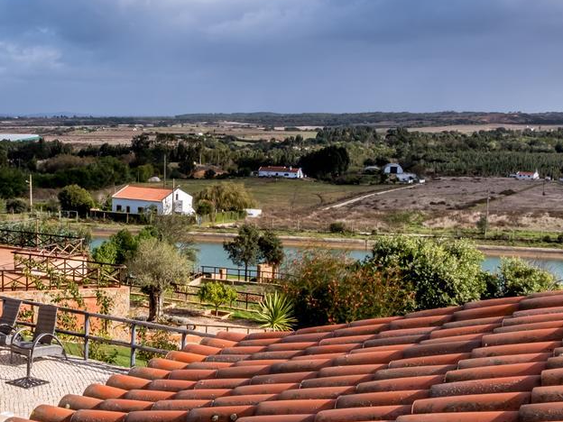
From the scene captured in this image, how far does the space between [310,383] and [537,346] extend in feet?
3.68

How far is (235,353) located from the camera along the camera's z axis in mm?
5650

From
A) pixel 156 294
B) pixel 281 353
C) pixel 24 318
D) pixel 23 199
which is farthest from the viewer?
pixel 23 199

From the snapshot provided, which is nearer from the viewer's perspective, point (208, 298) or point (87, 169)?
point (208, 298)

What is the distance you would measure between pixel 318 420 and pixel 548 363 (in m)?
0.96

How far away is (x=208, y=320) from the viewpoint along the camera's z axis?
25.9 meters

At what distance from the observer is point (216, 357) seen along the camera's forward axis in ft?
18.4

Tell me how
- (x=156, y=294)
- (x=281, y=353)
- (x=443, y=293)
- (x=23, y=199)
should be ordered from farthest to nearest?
(x=23, y=199) → (x=156, y=294) → (x=443, y=293) → (x=281, y=353)

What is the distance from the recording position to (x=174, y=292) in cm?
2966

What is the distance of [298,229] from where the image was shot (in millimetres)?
59668

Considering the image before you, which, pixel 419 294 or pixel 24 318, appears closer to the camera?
pixel 24 318

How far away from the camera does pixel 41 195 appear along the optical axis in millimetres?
66868

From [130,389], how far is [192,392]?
2.51 feet

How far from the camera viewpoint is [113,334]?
18.9 m

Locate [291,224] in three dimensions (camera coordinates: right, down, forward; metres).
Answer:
(0.74, 1.17, 61.75)

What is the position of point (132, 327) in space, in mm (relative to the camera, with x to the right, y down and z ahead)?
(-2228, 1750, 10848)

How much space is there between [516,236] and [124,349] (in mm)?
44573

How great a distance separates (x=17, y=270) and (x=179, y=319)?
6.12m

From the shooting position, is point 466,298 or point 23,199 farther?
point 23,199

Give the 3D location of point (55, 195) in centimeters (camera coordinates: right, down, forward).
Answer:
(-2084, -145, 6622)

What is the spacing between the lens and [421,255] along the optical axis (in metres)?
20.1

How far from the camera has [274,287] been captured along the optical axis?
3156cm

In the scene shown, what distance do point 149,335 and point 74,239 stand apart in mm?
11457
